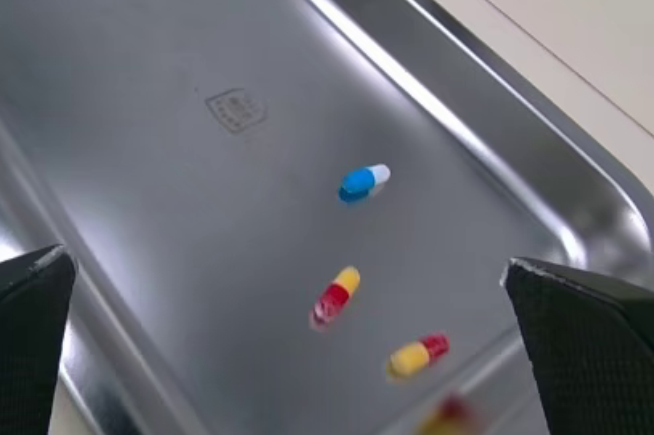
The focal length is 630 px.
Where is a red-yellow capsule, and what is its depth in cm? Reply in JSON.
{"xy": [343, 289], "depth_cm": 20.4}
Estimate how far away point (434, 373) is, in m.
0.20
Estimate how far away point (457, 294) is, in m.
0.22
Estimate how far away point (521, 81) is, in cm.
24.9
